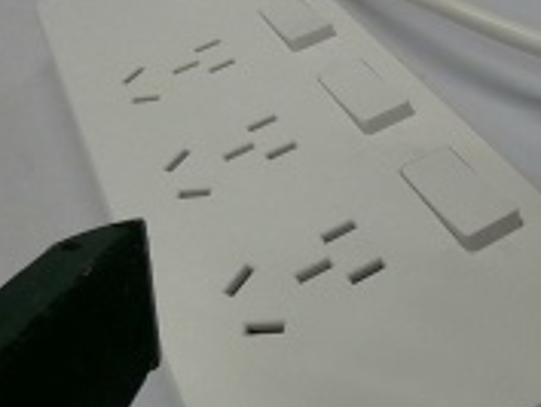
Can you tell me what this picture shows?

A close-up of a white power strip with three groups of socket slots and three switches, with a dark gripper finger at the lower left.

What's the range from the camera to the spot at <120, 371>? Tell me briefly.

Maybe 8.9 centimeters.

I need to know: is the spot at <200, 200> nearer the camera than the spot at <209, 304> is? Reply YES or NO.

NO

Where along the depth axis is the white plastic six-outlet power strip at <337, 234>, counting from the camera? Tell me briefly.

Looks like 14.1 centimeters.

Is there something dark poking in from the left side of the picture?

Yes, a dark, blocky shape.

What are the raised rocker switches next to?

Groups of narrow slots

